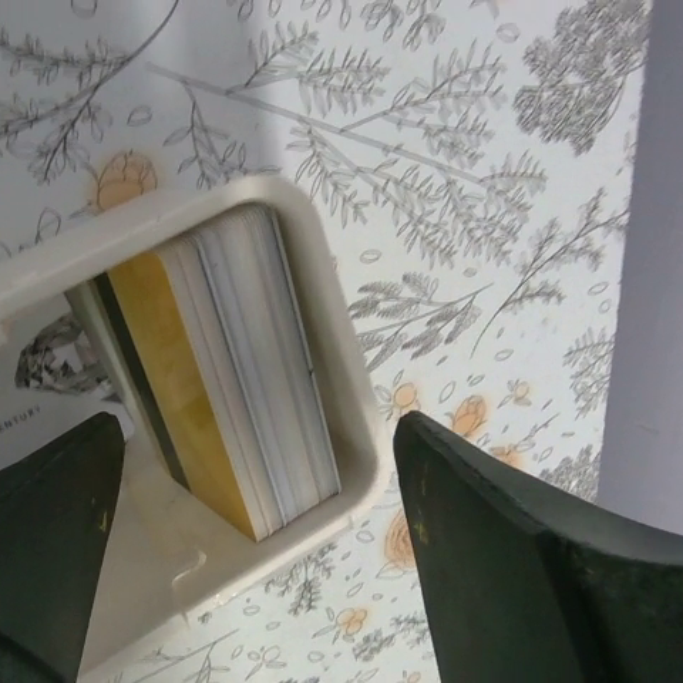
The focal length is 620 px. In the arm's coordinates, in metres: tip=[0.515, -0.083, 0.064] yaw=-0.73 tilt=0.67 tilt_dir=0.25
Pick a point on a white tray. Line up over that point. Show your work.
White tray: at (181, 562)
Spot straight below the gripper: (256, 423)
Offset right in the picture ≈ -0.019 m
Offset up in the picture ≈ -0.039 m
Picture right, in the arm's axes = (cos(yaw), sin(yaw)) = (cos(-0.73), sin(-0.73)) = (0.745, -0.667)
Picture up, in the arm's axes = (-sin(yaw), cos(yaw)) = (0.667, 0.745)
Move = offset right * picture right + offset up * picture up = -0.019 * (0.745, -0.667) + (-0.039) * (0.667, 0.745) = (-0.040, -0.016) m
Goal = tip + move = (0.515, -0.083) + (-0.040, -0.016) = (0.475, -0.099) m
Distance to move = sqrt((-0.040)^2 + (-0.016)^2) = 0.043 m
Lined up before moving (within 0.02 m)? 0.043 >= 0.02, so no
